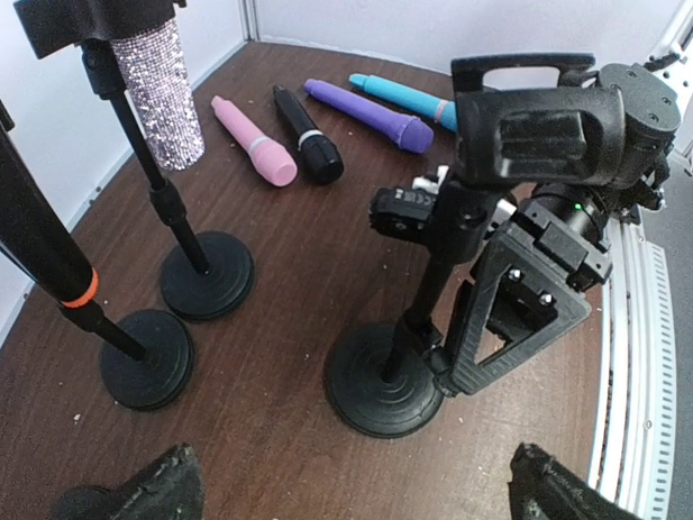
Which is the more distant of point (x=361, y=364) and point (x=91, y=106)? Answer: point (x=91, y=106)
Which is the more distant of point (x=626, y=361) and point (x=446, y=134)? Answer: point (x=446, y=134)
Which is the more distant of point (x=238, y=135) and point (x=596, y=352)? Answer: point (x=238, y=135)
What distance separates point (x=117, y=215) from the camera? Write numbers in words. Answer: eighteen inches
